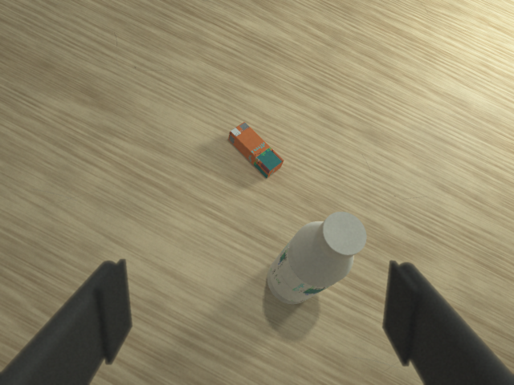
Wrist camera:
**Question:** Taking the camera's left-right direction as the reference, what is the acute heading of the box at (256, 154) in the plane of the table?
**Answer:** 46 deg.

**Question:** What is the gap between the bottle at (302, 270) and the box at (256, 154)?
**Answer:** 8.9 centimeters.

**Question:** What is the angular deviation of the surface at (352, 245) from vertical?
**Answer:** 90 deg.

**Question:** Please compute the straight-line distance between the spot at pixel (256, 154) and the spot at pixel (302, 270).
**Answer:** 16.7 centimeters.

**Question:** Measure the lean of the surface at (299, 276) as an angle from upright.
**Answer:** 0 deg.

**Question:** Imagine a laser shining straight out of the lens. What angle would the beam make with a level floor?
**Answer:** 62 deg.

